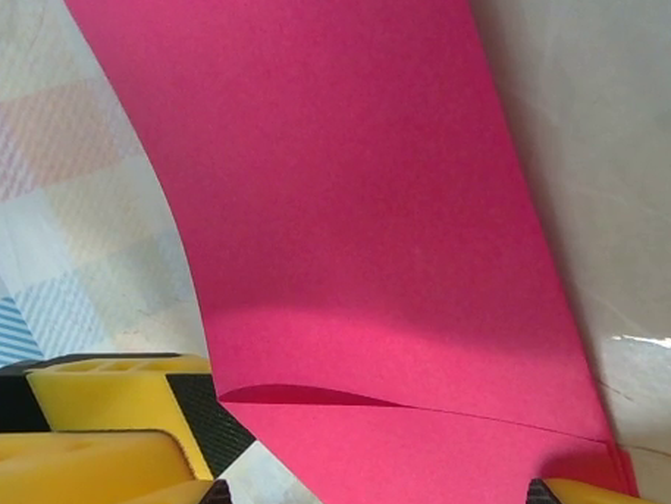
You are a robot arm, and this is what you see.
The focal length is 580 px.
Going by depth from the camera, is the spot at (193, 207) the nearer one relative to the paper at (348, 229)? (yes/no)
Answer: no
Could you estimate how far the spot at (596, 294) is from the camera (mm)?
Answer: approximately 69 millimetres
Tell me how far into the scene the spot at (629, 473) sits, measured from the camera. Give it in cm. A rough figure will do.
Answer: approximately 8 centimetres
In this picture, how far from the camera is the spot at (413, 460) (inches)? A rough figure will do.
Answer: approximately 4 inches
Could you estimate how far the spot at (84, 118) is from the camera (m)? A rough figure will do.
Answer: approximately 0.18 metres
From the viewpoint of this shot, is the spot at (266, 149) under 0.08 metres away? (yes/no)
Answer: no
